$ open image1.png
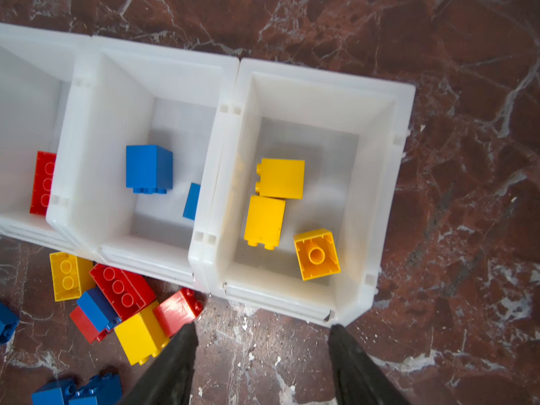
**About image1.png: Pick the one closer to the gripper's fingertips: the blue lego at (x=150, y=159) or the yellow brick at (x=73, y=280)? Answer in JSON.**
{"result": "blue lego"}

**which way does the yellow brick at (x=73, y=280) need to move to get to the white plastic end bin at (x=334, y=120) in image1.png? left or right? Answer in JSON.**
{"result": "right"}

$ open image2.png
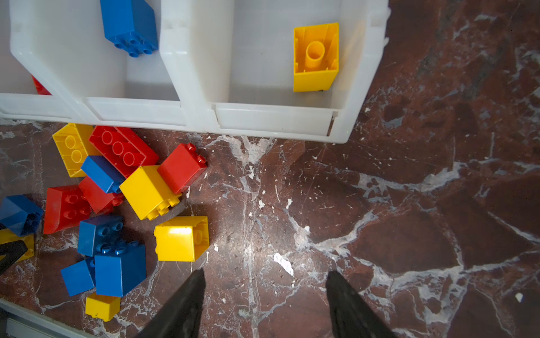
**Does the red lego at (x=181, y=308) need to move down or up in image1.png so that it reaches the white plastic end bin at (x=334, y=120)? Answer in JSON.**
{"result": "up"}

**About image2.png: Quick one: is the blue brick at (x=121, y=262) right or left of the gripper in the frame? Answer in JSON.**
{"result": "left"}

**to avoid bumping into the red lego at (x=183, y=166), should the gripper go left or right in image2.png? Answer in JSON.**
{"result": "right"}

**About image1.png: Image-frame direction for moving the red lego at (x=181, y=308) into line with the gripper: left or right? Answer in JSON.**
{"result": "right"}

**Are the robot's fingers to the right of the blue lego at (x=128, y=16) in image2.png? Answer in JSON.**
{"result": true}

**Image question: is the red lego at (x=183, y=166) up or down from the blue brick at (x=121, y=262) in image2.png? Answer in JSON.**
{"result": "up"}

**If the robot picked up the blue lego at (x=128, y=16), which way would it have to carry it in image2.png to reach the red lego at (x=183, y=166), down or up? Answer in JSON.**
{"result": "down"}

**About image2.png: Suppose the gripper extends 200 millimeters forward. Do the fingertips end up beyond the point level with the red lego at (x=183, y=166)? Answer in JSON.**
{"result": true}

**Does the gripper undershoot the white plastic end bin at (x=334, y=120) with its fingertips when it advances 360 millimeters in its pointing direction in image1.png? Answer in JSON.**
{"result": false}

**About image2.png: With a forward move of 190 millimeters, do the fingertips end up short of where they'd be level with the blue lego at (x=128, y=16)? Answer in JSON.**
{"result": false}

